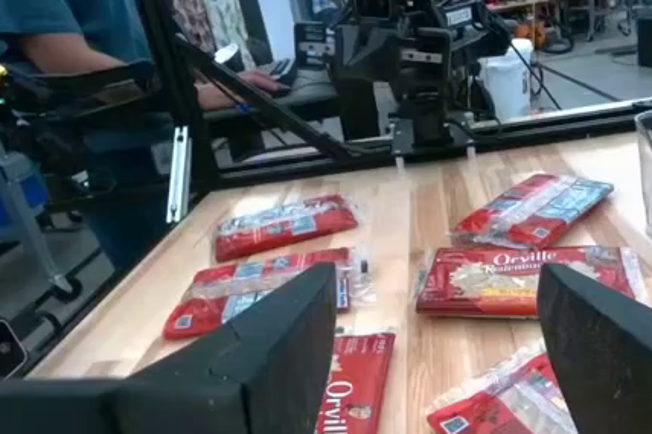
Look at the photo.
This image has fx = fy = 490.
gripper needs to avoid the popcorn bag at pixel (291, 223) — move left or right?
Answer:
right
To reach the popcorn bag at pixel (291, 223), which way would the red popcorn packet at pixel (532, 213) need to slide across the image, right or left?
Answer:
left
